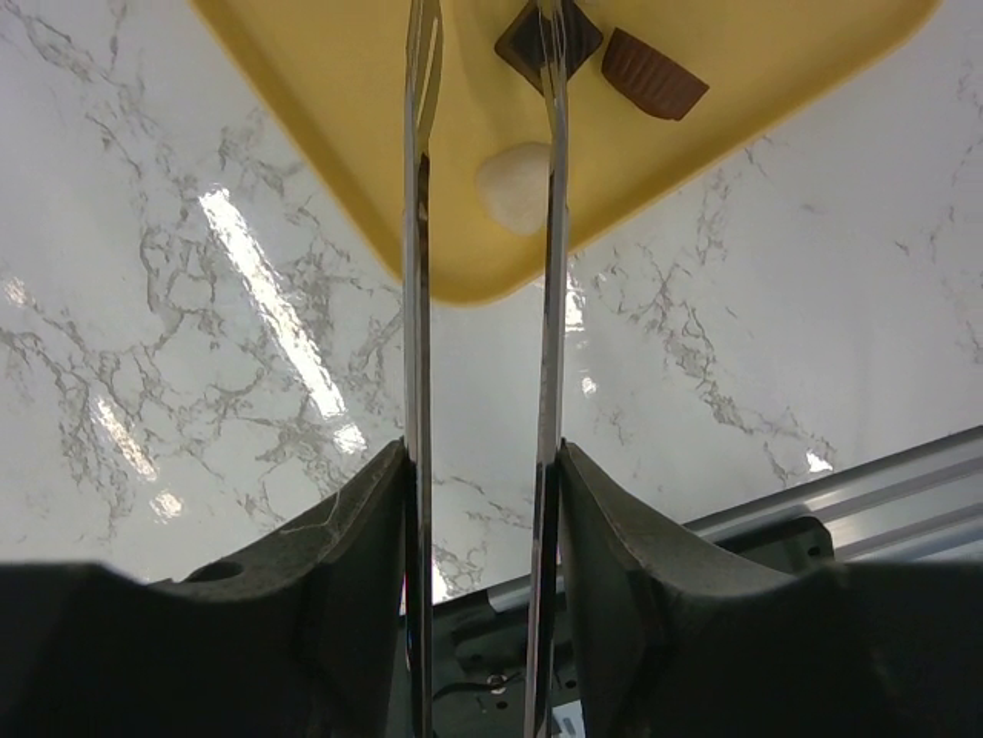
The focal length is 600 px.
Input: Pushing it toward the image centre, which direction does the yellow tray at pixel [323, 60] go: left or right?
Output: right
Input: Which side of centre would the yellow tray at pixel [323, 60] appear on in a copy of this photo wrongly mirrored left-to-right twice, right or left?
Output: left
